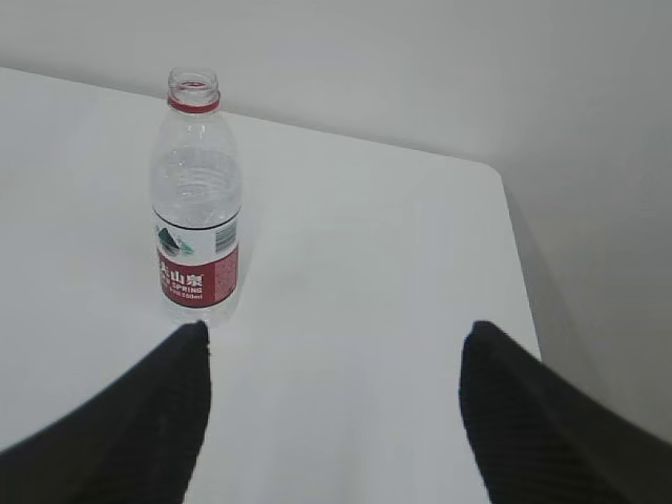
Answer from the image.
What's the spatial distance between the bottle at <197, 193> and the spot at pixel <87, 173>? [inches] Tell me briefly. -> My estimate is 11.2 inches.
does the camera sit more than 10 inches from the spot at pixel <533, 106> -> yes
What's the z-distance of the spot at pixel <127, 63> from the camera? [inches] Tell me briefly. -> I'd estimate 27.0 inches.
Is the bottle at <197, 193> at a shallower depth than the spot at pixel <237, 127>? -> yes
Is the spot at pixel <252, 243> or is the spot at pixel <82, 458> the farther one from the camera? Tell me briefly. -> The spot at pixel <252, 243> is farther.
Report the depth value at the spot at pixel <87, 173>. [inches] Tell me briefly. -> The spot at pixel <87, 173> sits about 22.2 inches away.
